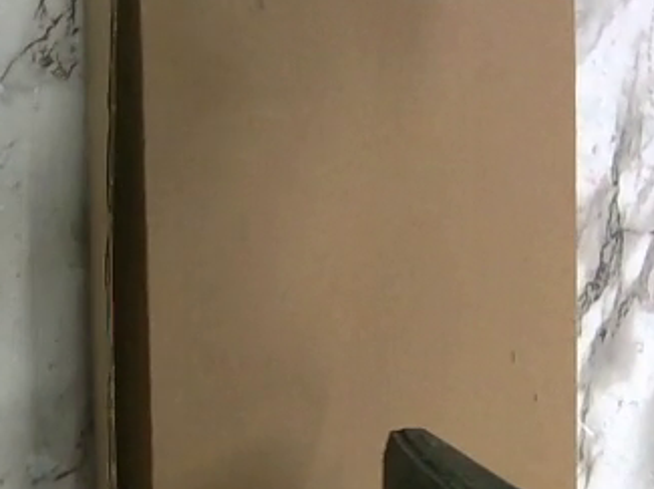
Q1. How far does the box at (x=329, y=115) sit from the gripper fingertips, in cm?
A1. 8.0 cm

